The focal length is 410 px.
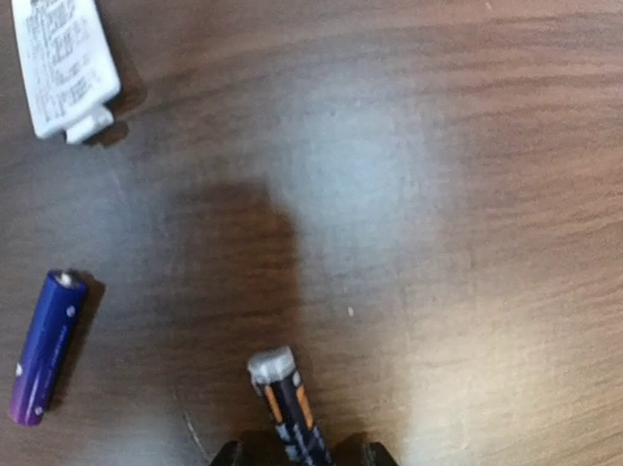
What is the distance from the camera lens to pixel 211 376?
92mm

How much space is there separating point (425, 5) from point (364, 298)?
76 millimetres

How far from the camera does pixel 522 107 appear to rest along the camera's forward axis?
0.094m

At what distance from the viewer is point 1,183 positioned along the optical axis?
88 mm

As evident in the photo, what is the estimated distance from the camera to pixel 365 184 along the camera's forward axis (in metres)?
0.093

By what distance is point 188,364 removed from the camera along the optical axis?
0.300 ft

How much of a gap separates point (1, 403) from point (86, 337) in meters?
0.041

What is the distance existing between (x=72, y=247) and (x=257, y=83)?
0.060 m

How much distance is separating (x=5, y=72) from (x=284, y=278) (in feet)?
0.316

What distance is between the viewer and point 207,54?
90 millimetres

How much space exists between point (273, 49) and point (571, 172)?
8.4 cm

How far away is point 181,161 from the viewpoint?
0.090 m

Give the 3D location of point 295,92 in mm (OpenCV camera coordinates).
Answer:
(-4, -33, 91)

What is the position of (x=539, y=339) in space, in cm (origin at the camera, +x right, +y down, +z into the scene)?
(6.1, 2.8, 9.6)

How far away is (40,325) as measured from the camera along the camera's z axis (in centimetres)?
8.0

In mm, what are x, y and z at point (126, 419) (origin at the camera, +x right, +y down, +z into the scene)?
(-48, 48, 91)

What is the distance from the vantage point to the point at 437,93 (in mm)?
93

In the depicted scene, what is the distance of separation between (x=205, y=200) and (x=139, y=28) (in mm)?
48
